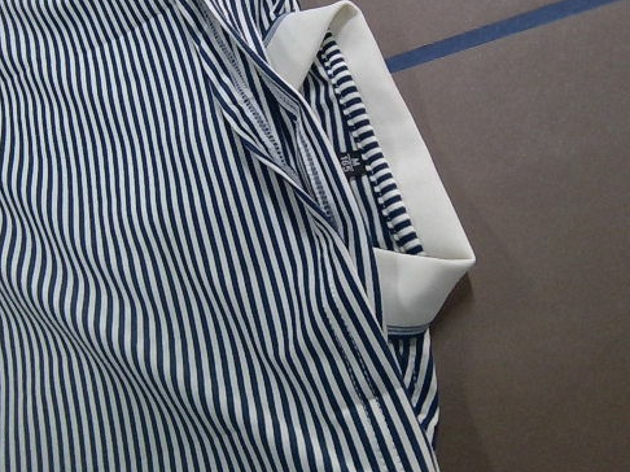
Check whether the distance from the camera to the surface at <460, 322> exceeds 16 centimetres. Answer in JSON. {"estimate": true}
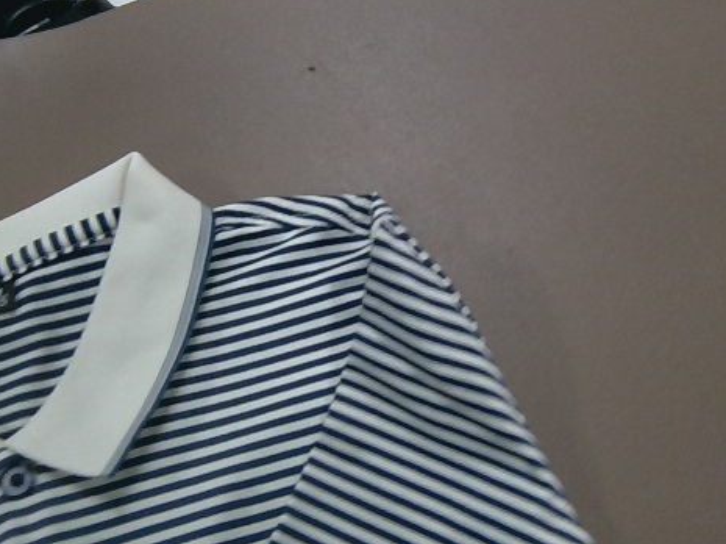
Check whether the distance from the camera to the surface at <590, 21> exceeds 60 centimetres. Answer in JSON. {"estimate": false}
